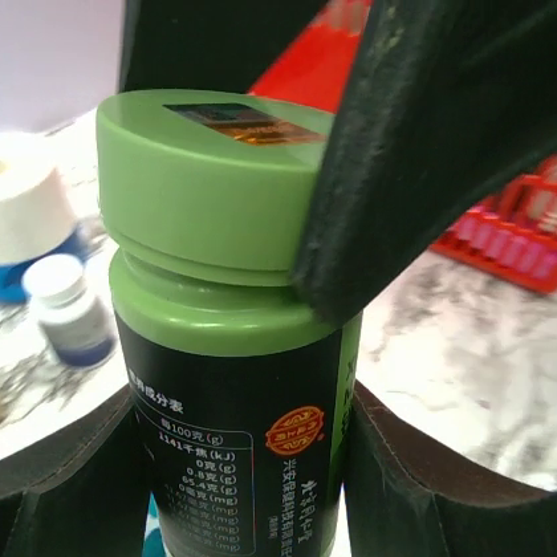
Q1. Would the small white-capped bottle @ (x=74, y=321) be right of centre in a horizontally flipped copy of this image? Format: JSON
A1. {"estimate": "yes"}

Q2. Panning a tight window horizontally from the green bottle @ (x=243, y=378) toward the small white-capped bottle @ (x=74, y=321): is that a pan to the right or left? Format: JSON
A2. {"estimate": "left"}

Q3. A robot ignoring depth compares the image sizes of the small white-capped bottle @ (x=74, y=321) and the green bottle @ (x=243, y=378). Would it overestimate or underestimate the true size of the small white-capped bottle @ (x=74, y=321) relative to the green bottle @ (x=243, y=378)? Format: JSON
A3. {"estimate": "underestimate"}

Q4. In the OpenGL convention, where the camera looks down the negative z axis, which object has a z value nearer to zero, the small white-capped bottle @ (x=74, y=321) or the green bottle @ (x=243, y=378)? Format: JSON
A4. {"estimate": "the green bottle"}

